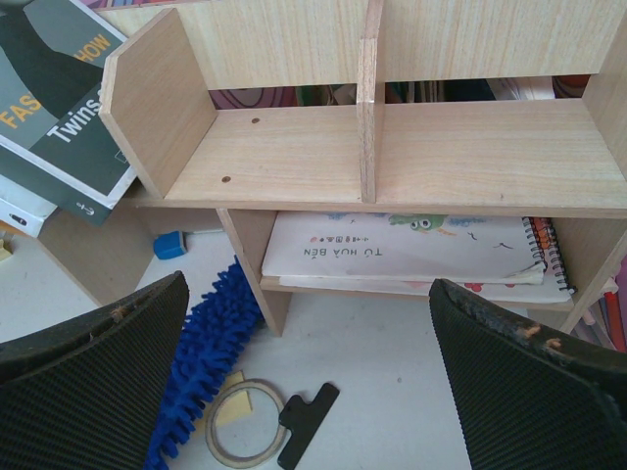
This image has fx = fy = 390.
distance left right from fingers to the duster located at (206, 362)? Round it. Roughly 0.12 m left for the duster located at (206, 362).
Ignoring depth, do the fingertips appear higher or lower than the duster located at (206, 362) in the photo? In the photo, the fingertips appear higher than the duster located at (206, 362).
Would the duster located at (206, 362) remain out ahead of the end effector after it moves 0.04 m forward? Yep
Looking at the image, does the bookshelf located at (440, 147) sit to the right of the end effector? Yep
